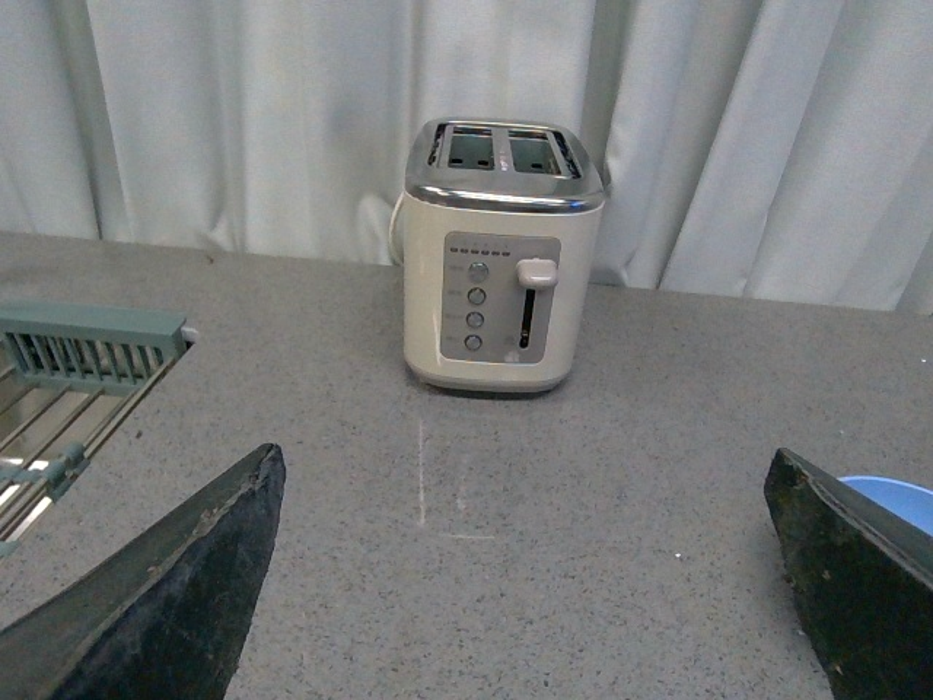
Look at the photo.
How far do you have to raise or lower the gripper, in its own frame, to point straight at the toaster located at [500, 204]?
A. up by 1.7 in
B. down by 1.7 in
B. down by 1.7 in
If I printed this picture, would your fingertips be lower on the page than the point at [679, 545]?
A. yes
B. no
B. no
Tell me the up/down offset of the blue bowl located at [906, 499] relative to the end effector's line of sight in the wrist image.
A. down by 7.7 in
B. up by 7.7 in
A. down by 7.7 in
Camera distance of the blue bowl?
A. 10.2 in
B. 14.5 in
B. 14.5 in
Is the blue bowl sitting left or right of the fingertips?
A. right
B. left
A. right
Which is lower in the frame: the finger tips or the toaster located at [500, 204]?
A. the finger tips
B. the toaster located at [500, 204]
A. the finger tips
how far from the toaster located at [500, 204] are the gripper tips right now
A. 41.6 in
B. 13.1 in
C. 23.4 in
B. 13.1 in
